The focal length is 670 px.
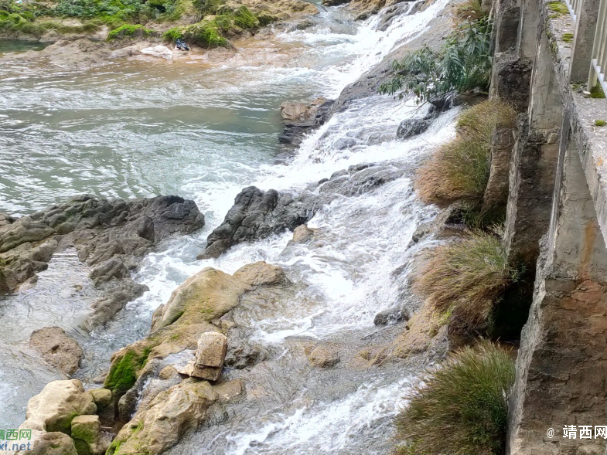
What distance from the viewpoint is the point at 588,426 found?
4.03 meters

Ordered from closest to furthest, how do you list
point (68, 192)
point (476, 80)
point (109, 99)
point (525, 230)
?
point (525, 230) → point (476, 80) → point (68, 192) → point (109, 99)

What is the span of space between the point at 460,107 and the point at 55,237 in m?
7.85

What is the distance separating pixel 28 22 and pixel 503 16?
25351mm

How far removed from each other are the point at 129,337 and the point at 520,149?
6374mm

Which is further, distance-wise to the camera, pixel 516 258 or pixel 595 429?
pixel 516 258

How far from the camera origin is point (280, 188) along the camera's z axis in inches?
527

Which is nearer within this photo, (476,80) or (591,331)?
(591,331)

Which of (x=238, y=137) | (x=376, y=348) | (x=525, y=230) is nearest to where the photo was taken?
(x=525, y=230)

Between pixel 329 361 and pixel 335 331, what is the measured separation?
36.9 inches

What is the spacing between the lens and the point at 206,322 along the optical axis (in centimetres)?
833

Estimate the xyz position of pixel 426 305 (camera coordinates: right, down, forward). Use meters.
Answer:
(1.28, 0.81, 6.95)

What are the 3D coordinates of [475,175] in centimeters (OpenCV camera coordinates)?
(216, -65, 841)

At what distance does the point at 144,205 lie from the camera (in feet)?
43.3

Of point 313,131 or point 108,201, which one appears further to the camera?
point 313,131

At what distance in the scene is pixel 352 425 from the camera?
5.94m

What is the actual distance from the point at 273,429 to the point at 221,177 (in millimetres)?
9226

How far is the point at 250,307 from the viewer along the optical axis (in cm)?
867

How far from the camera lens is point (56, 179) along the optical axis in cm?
1505

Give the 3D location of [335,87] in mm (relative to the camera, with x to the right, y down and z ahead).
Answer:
(985, -4355, 20815)

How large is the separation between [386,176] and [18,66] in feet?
61.5

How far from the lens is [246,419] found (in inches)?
259

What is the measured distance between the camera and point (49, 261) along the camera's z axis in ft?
38.8
